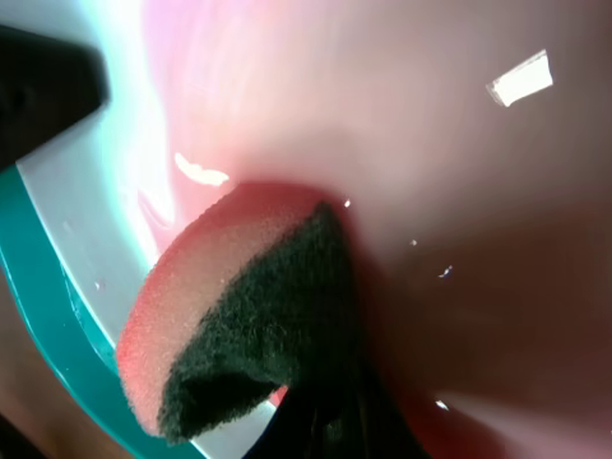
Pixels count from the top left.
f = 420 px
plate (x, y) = (469, 191)
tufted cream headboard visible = no
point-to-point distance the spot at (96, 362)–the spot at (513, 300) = 0.198 meters
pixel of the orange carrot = not found
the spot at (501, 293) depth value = 0.069 meters
